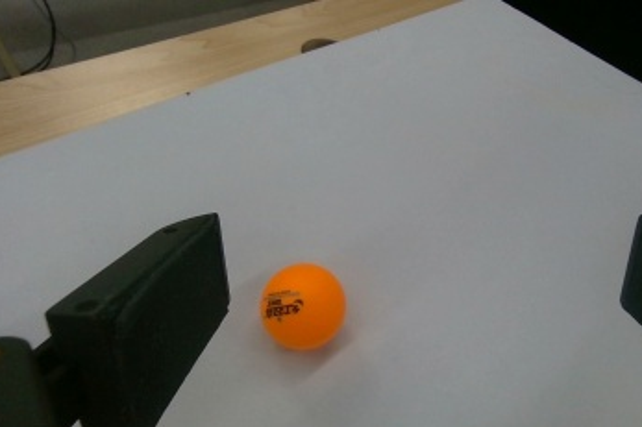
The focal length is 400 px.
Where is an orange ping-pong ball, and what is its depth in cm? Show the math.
Pixel: (304, 307)
Opposite edges: (303, 263), (303, 350)
Span in pixels = 350 - 263 = 87 px
Real span ≈ 3.9 cm
Depth = focal length · real span / span in pixels = 400 · 3.9 / 87 = 17.9 cm
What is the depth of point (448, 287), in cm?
23.5
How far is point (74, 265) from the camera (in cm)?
20.5
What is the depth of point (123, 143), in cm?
25.6
